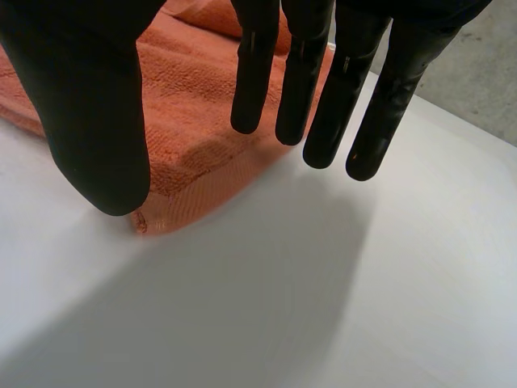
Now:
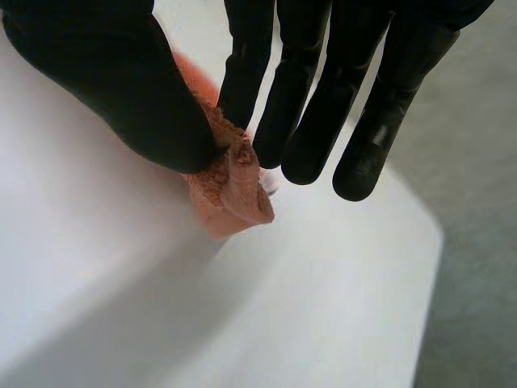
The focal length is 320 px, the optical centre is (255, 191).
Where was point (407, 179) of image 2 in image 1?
[483, 115]
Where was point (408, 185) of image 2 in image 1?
[487, 123]
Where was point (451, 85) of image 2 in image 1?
out of view
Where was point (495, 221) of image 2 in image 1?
out of view
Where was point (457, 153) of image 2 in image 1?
out of view
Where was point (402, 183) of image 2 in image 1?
[478, 124]
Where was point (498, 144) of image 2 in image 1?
out of view
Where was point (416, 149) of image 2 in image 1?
[484, 70]
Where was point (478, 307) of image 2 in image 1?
out of view
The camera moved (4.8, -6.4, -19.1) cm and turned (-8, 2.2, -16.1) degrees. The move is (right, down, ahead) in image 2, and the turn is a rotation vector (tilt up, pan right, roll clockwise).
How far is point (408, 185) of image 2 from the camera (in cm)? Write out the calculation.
Match in image 1: (487, 123)
Lens distortion: small
With the camera's turn undone = (487, 123) rotated by (8, -2.2, 16.1) degrees = (490, 144)
Parallax in x = 490 − 408 = 82 px
Pixels from centre = 490 − 255 = 235 px
Depth = (focal length × move right − pixels from centre × move ahead) ÷ parallax = (320 × 4.8 − 235 × (-19.1)) ÷ 82 = (1536 − (-4488.5)) ÷ 82 = 6024.5 ÷ 82 = 73.5 cm
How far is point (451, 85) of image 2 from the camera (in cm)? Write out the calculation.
Match in image 1: out of view, so can't triangulate
Depth ≈ 60.5 cm
